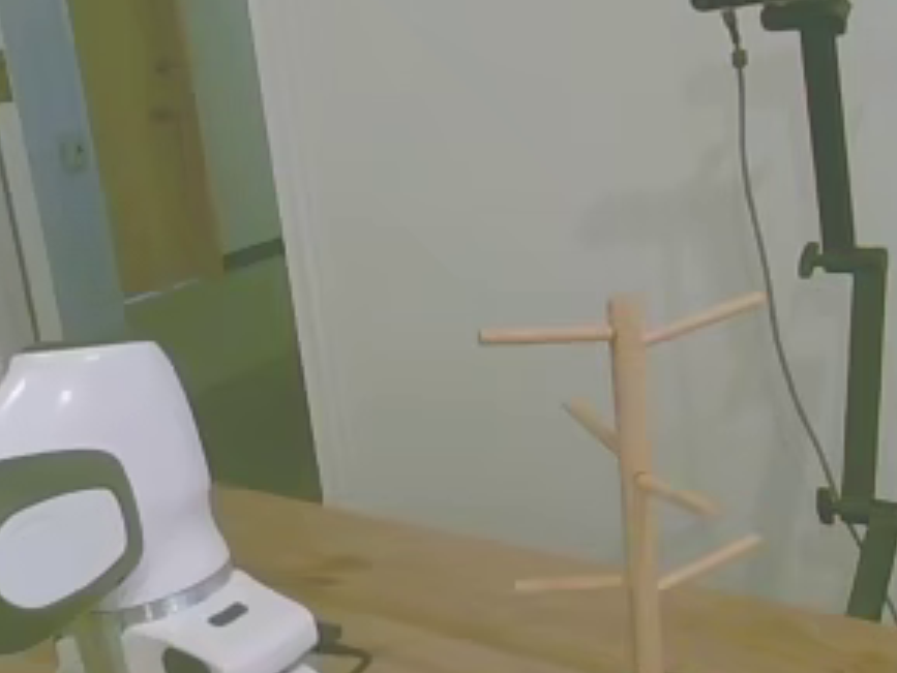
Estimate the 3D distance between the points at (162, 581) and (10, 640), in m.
0.088
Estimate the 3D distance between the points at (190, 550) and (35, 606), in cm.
9.7
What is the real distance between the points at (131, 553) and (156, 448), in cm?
5.5
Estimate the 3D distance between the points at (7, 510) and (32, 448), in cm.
3.9
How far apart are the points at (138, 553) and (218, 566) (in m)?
0.059
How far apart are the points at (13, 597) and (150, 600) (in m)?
0.088
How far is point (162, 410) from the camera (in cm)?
59.8
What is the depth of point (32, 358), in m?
0.585
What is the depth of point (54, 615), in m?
0.532
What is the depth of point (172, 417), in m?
0.602
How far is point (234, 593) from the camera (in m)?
0.619
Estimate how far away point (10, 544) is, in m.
0.521
